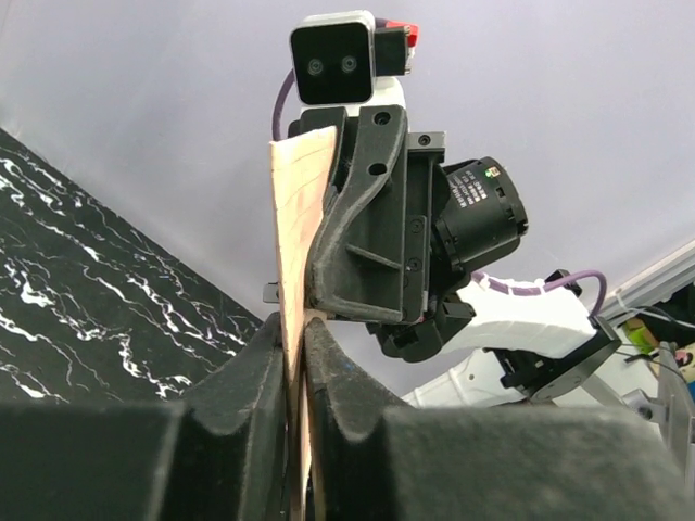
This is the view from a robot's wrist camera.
[request] Which sits in front relative to the camera, the point at (108, 221) or the point at (30, 257)?
a) the point at (30, 257)
b) the point at (108, 221)
[reply] a)
[request] Find the distance between the point at (489, 135) and the camera.
a) 139.8 centimetres
b) 70.1 centimetres
[reply] b)
[request] Given the point at (611, 344) and the point at (102, 267), return the one closer to the camera.
a) the point at (102, 267)
b) the point at (611, 344)
[reply] b)
[request] Distance from the point at (404, 337) to the point at (108, 221)?
a) 125.7 centimetres
b) 27.8 centimetres
c) 59.1 centimetres
d) 13.0 centimetres
[reply] c)
[request] The point at (189, 193) vs the point at (404, 337): is the first one farther from the camera?
a) Yes
b) No
[reply] a)
[request] So how far is the point at (30, 257) from the point at (489, 135)?
a) 115.7 centimetres
b) 356.4 centimetres
c) 203.0 centimetres
d) 65.9 centimetres
[reply] d)
